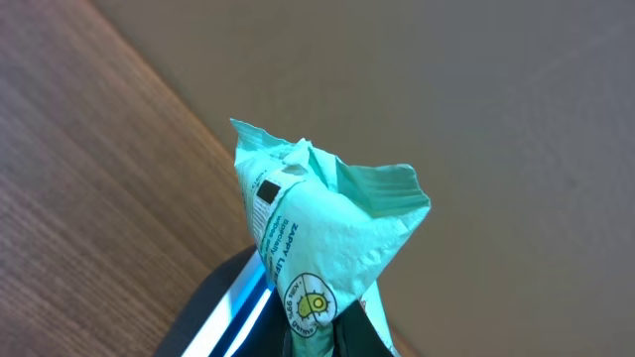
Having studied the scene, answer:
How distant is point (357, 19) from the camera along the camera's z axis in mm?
203

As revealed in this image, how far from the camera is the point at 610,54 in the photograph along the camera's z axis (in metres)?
0.17

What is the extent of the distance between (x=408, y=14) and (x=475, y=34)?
0.04 metres

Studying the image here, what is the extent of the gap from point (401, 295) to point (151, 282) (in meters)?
0.23

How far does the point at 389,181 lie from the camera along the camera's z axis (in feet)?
0.28

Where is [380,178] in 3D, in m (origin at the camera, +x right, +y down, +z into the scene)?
(0.017, 0.000, 0.085)

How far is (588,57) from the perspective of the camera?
17.5cm

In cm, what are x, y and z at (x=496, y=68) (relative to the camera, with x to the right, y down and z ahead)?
(11.0, -6.5, 19.2)

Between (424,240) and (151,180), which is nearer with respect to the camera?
(151,180)

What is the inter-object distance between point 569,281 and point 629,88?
0.488ft

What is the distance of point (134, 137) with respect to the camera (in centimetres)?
23.0

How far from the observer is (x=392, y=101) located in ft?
0.73

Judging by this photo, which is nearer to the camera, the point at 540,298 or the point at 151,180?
the point at 151,180

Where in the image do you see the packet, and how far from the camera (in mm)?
[317, 223], 76 mm

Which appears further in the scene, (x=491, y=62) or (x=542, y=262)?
(x=542, y=262)

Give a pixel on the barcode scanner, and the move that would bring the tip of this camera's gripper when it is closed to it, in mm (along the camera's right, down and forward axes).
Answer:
[233, 307], offset (-36, 24, 50)

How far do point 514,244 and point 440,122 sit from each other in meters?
0.12

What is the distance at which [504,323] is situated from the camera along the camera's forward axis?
28.9 cm

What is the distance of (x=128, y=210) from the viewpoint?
204mm
